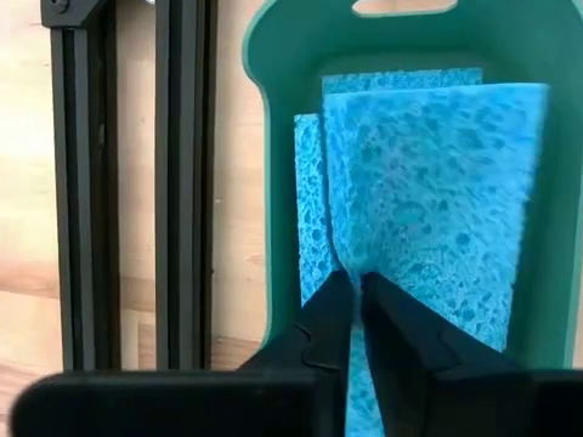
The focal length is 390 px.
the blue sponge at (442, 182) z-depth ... 99 mm
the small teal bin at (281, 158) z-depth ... 155 mm
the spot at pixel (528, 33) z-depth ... 120 mm
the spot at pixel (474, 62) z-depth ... 150 mm
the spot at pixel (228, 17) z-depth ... 191 mm
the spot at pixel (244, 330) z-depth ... 207 mm
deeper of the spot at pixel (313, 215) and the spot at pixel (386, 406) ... The spot at pixel (313, 215)
